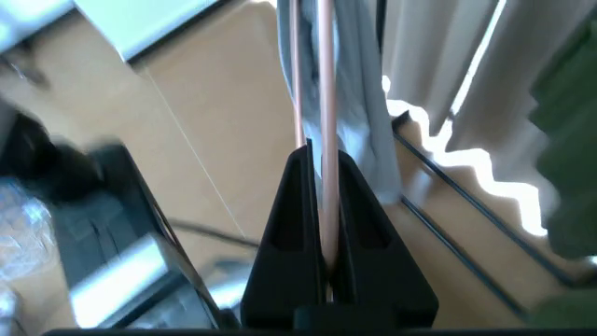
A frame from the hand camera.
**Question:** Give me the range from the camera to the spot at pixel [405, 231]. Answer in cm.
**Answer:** 105.2 cm.

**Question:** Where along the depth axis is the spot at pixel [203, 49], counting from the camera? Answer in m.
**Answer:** 1.668 m.

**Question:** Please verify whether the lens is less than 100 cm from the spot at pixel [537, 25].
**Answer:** Yep.

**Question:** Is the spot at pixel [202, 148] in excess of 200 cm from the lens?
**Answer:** Nope.

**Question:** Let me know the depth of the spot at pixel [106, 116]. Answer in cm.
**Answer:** 161.6 cm.

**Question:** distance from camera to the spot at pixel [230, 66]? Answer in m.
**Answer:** 1.573 m.

